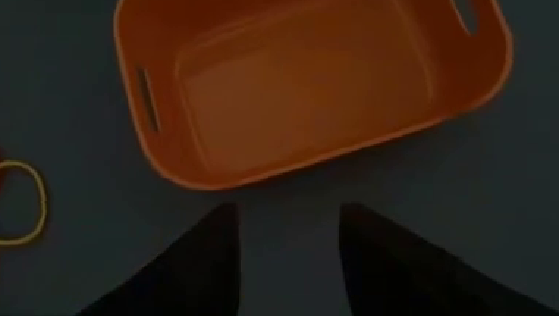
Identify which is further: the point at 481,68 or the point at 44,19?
the point at 44,19

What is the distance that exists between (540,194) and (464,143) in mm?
43

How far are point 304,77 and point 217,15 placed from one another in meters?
0.056

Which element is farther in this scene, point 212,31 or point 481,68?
point 212,31

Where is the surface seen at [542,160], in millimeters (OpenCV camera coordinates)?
(131, 1, 244)

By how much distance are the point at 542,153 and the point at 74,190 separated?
243 mm

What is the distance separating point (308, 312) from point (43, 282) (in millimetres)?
137

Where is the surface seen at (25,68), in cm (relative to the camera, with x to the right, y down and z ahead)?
(-14.8, -5.2, 26.4)

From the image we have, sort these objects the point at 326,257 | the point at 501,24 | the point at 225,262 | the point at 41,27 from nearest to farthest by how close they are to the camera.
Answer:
the point at 225,262, the point at 501,24, the point at 326,257, the point at 41,27

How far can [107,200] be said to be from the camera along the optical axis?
248mm

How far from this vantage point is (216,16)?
24.8cm

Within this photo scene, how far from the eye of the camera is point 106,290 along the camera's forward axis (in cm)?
23.9

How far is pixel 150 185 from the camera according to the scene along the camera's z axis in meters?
0.249

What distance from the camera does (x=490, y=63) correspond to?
20.2cm

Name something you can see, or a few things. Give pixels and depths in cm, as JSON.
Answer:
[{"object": "glossy orange rounded-rectangular basket", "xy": [311, 40], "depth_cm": 25.6}]

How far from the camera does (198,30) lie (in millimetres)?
251

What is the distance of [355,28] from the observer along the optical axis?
25.6 centimetres

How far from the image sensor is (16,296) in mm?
240
